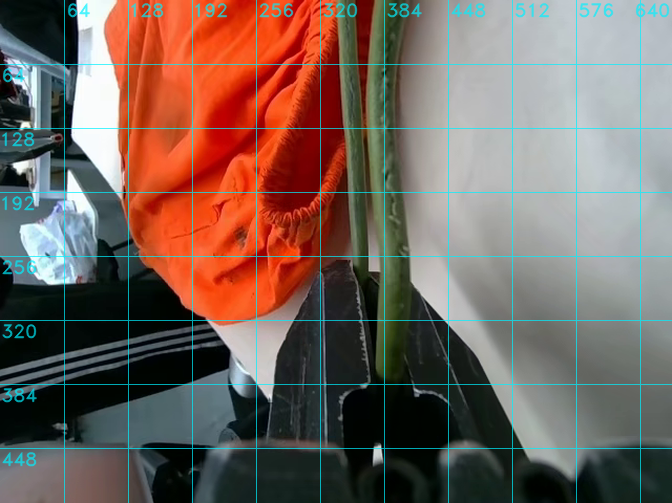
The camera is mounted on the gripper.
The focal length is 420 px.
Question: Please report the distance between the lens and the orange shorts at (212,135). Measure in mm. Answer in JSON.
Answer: {"result_mm": 206}

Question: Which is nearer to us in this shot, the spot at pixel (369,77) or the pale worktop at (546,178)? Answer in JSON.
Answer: {"result": "spot at pixel (369,77)"}

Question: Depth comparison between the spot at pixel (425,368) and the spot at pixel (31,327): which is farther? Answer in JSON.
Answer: {"result": "spot at pixel (31,327)"}

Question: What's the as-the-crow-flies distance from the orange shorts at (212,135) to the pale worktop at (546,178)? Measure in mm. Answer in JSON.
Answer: {"result_mm": 156}

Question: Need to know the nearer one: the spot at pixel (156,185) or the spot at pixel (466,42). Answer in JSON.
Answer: {"result": "spot at pixel (466,42)"}

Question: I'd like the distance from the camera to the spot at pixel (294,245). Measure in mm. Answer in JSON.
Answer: {"result_mm": 162}

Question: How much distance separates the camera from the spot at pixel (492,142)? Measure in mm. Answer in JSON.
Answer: {"result_mm": 121}

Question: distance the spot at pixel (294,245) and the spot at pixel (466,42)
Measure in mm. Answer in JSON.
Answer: {"result_mm": 90}

